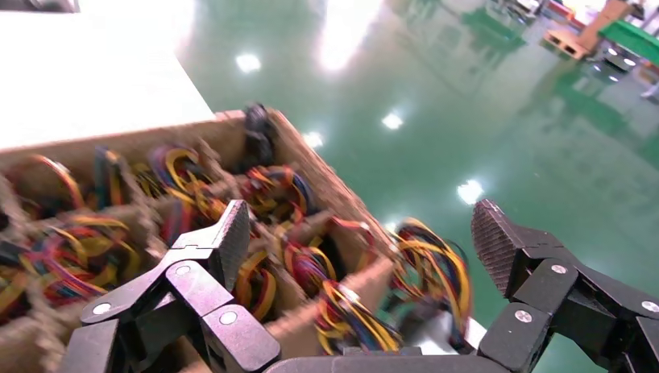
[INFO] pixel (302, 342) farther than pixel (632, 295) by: 8 inches
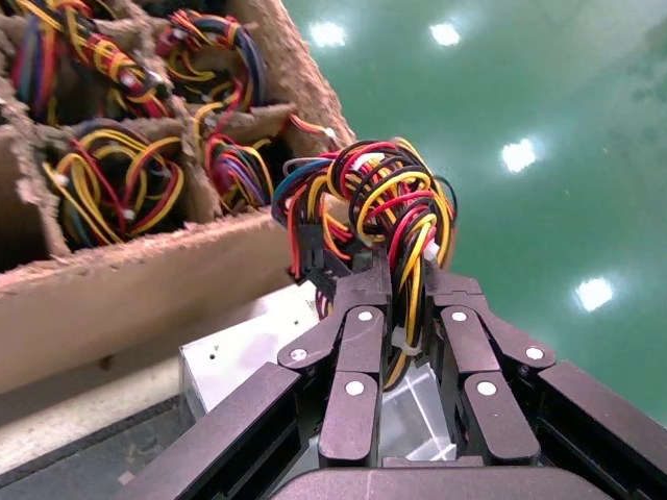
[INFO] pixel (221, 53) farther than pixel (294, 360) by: 10 inches
